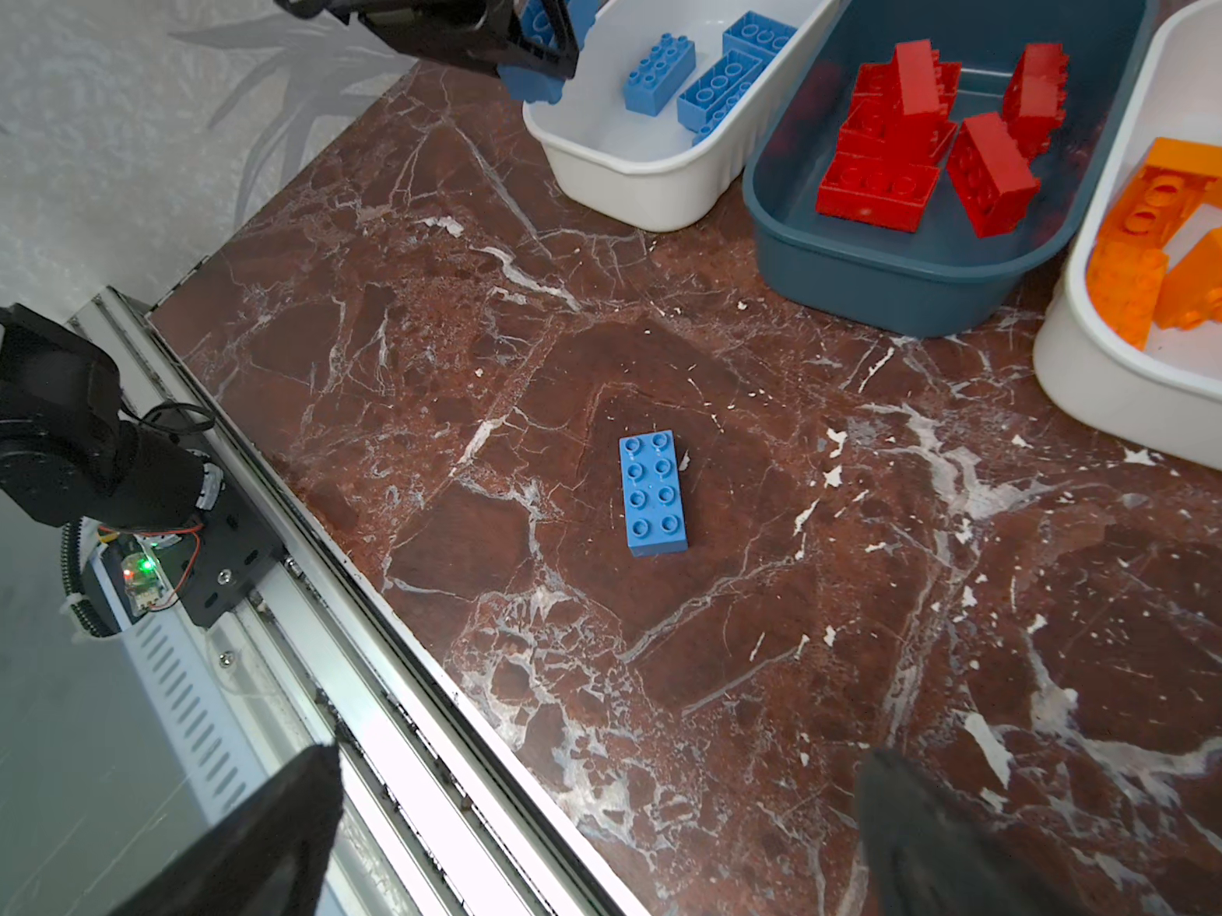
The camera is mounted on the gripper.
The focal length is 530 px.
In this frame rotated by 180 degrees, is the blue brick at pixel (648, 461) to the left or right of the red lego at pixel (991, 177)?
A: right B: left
A
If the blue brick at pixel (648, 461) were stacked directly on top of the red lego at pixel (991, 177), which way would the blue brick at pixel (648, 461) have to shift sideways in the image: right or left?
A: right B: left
A
